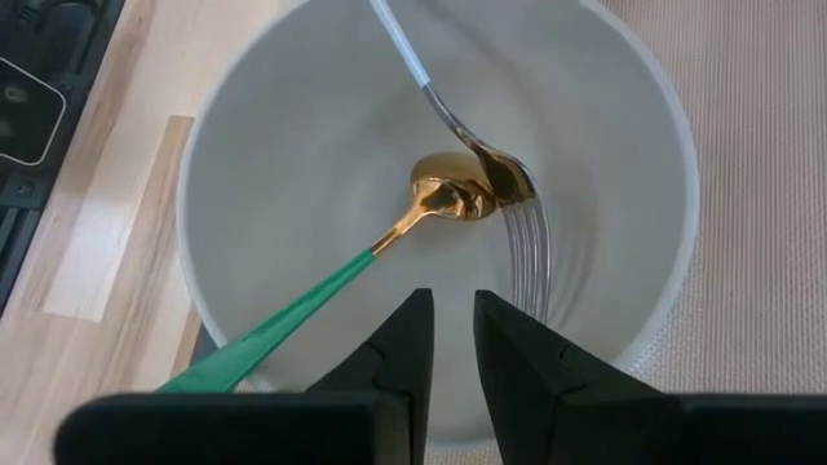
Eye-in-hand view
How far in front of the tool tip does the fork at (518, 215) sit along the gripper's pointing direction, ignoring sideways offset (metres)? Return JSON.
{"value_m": 0.072}
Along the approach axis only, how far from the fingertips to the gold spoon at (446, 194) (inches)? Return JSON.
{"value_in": 2.7}
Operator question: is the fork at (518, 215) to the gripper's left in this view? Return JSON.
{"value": false}
